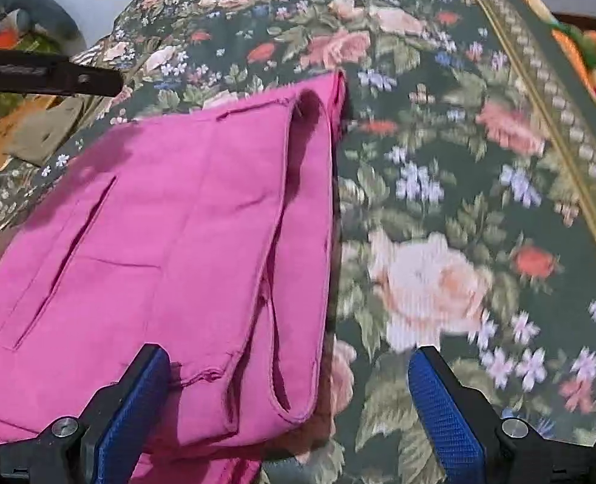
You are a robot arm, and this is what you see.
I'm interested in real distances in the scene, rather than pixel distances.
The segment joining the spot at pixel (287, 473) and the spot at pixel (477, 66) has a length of thirty-one centimetres.
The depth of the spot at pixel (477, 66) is twenty-six centimetres.
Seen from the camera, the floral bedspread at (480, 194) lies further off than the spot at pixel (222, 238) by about three centimetres.
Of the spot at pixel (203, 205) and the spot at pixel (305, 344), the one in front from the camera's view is the spot at pixel (305, 344).
